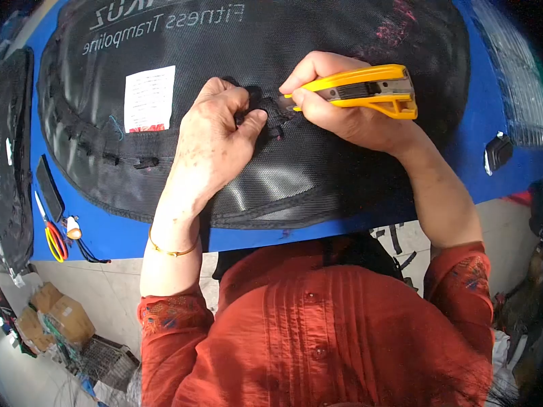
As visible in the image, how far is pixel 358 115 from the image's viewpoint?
155mm

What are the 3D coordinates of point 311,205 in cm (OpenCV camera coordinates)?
(5.1, 0.3, 26.5)

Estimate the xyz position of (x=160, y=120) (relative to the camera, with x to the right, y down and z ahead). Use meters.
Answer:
(-0.142, -0.109, 0.225)

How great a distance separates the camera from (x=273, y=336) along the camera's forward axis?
0.556ft

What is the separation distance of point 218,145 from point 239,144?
0.067 ft

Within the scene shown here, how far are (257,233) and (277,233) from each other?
2.6cm

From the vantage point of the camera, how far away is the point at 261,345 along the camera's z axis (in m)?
0.16

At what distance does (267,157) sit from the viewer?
0.24 metres

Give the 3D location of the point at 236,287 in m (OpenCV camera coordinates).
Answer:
(-0.059, 0.148, 0.338)

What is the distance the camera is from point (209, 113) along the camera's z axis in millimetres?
161

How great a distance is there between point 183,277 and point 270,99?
0.834 feet

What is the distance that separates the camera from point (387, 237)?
1.02 metres

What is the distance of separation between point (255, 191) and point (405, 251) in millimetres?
1152

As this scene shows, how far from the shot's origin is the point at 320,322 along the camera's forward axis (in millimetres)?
179

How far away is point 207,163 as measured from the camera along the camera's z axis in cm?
16.7

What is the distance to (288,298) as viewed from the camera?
0.20 metres
